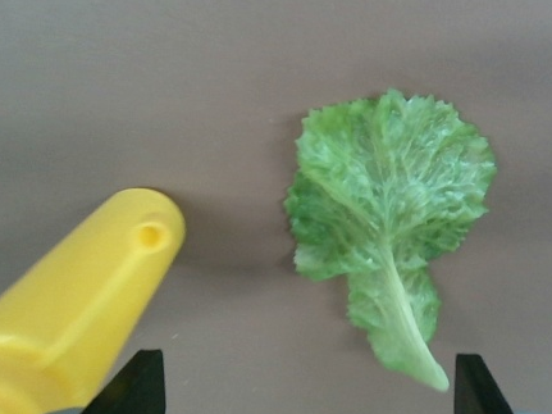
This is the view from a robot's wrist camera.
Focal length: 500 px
Where should a text box go to avoid covering the lettuce leaf, right or left?

Left.

Suppose each object is pasted where the other one was. Is the lettuce leaf now to the left or right of the yellow squeeze bottle at (x=55, y=309)?

Left.

If you cropped rows off the bottom of the photo one at a time, which of the lettuce leaf or the yellow squeeze bottle at (x=55, y=309) would disappear first?

The yellow squeeze bottle.

Is the yellow squeeze bottle at (x=55, y=309) neither right of the centre nor in the exact middle of the photo?

Yes.

Does the yellow squeeze bottle at (x=55, y=309) miss out on being the more distant of it and the lettuce leaf from the lens?

Yes.

With a gradient filter shading the lower part of the frame, which of the lettuce leaf or the yellow squeeze bottle at (x=55, y=309) receives heavier shading?

The yellow squeeze bottle.

